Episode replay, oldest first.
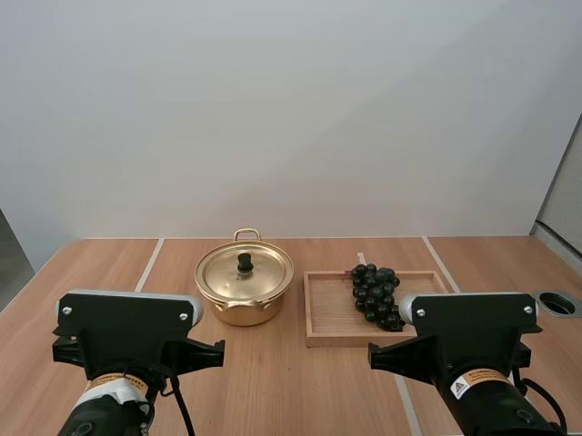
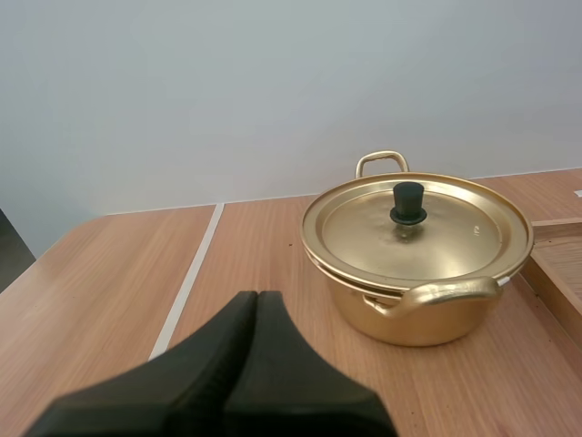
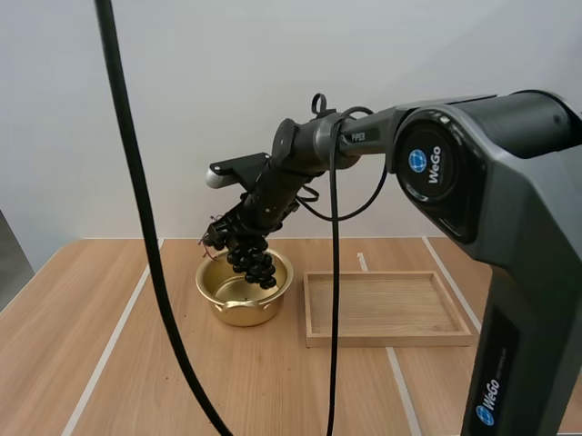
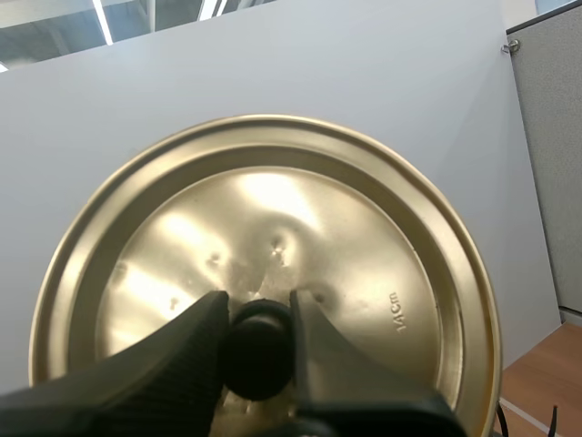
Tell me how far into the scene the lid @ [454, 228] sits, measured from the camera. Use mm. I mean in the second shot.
264 mm

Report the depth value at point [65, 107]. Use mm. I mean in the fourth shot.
403 mm

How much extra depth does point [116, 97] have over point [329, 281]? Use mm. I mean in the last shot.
284 mm

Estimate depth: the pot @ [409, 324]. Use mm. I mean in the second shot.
237 mm

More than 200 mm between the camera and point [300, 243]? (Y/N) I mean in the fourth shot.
N

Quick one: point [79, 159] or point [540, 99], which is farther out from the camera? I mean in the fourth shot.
point [540, 99]

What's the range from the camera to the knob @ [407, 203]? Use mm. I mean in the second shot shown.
264 mm

